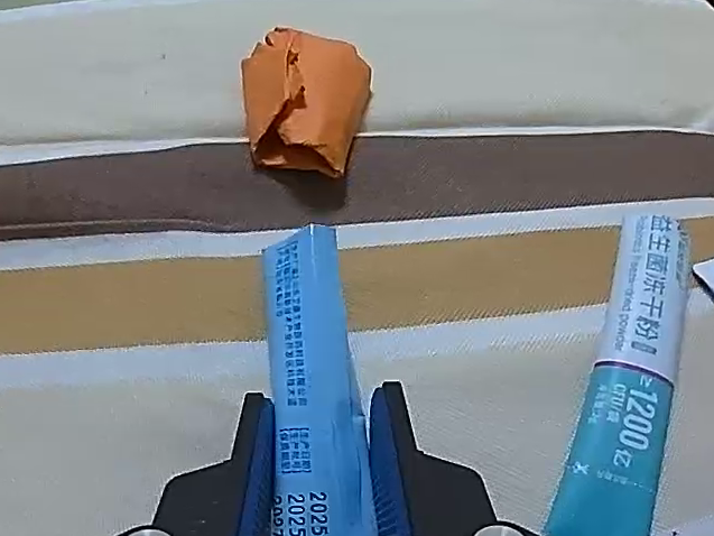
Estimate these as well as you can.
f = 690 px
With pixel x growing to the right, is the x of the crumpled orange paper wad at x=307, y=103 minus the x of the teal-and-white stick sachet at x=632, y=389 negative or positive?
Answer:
Negative.
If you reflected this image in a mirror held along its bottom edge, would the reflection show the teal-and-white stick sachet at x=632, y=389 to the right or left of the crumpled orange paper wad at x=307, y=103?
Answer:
Right.
